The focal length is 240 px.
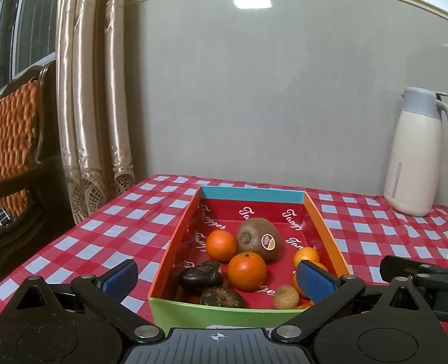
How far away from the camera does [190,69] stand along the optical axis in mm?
563

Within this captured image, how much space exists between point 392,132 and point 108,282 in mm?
613

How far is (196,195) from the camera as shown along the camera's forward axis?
0.34m

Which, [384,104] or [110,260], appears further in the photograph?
[384,104]

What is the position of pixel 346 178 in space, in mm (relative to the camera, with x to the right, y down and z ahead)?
(297, -13, 536)

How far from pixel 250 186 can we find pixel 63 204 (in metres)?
0.56

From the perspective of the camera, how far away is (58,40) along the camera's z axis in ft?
1.59

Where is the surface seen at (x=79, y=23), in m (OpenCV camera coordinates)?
(-0.356, -0.414, 0.431)

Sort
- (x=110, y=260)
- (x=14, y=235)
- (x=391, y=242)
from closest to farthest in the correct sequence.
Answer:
(x=110, y=260) → (x=391, y=242) → (x=14, y=235)

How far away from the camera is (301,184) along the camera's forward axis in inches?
22.56

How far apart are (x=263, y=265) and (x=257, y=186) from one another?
12.24 inches

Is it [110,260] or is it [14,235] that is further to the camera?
[14,235]

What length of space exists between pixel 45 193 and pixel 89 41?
1.451 feet

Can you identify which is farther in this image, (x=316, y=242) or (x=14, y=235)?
(x=14, y=235)

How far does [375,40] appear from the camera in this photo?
415 mm

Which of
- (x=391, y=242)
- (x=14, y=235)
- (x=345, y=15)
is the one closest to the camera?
(x=391, y=242)

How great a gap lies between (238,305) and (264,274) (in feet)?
0.16

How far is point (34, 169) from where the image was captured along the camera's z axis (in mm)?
509

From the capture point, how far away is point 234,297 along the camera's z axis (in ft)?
0.64

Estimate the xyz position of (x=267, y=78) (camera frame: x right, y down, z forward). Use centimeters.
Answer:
(10.0, -24.1, 52.3)

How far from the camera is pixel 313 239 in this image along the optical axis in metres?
0.29

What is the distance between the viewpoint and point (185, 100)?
0.59 metres

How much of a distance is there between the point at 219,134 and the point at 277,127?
14.5 centimetres
